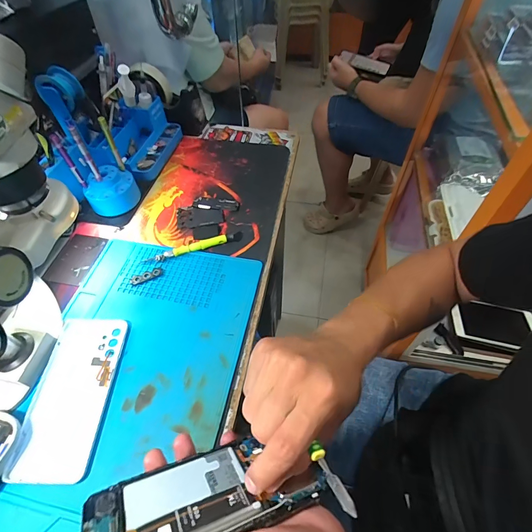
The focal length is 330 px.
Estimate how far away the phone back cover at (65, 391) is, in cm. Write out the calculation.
Opposite edges: (95, 319), (39, 484)
Real span across the line of sight ≈ 18.7 cm
Span in pixels = √((95 − 39)² + (484 − 319)²) = 174 px
Distance from the camera = focal length × real span ÷ span in pixels = 330 × 18.7 ÷ 174 = 35.5 cm
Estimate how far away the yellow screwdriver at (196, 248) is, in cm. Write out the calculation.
Opposite edges: (144, 260), (241, 234)
Real span across the line of sight ≈ 14.2 cm
Span in pixels = √((241 − 144)² + (260 − 234)²) = 100 px
Distance from the camera = focal length × real span ÷ span in pixels = 330 × 14.2 ÷ 100 = 46.9 cm
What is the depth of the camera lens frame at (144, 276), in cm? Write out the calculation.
Opposite edges: (130, 282), (163, 270)
Real span across the line of sight ≈ 4.7 cm
Span in pixels = √((163 − 130)² + (282 − 270)²) = 35 px
Distance from the camera = focal length × real span ÷ span in pixels = 330 × 4.7 ÷ 35 = 44.3 cm
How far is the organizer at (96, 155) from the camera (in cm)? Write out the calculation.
Opposite edges: (34, 79), (162, 168)
Real span across the line of sight ≈ 24.9 cm
Span in pixels = √((162 − 34)² + (168 − 79)²) = 156 px
Distance from the camera = focal length × real span ÷ span in pixels = 330 × 24.9 ÷ 156 = 52.7 cm
